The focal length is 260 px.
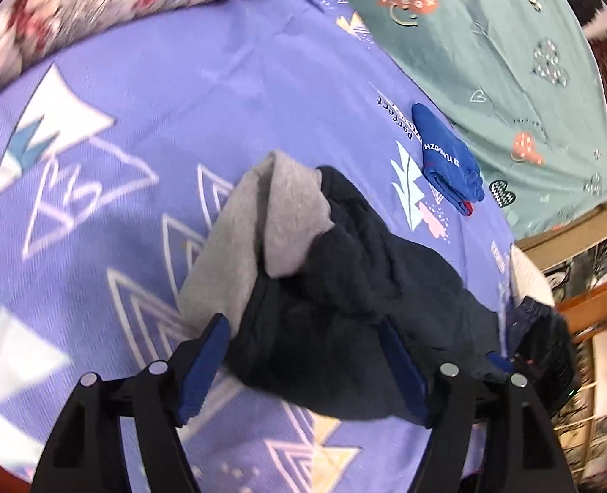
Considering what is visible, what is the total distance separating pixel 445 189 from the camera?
18.14 inches

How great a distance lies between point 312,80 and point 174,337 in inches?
13.34

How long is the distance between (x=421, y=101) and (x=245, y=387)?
2.217 feet

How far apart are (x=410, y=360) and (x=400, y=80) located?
24.64 inches

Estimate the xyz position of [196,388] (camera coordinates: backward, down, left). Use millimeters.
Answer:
(-71, 46, 35)

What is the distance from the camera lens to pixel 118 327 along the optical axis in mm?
98

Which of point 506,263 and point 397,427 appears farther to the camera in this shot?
point 506,263

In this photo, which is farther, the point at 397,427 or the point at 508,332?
the point at 508,332

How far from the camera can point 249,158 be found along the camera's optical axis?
20.4 centimetres

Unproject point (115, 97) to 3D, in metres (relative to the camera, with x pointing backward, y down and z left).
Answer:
(-0.136, -0.115, 0.144)

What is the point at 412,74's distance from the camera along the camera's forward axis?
1.726ft

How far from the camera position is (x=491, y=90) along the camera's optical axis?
18.38 inches

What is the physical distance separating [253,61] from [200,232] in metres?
0.223

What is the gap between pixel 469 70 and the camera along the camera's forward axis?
1.469 ft

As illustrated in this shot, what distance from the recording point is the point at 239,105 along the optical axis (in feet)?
0.702

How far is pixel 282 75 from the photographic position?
0.270 meters

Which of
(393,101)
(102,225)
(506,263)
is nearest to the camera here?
(102,225)

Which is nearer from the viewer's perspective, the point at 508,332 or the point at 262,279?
the point at 262,279

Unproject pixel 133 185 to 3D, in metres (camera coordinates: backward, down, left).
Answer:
(-0.133, -0.038, 0.105)

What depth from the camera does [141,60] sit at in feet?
0.508

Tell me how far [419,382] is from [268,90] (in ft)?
0.941

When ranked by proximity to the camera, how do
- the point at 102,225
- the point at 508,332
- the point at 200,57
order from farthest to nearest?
1. the point at 508,332
2. the point at 200,57
3. the point at 102,225

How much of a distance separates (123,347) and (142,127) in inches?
5.83
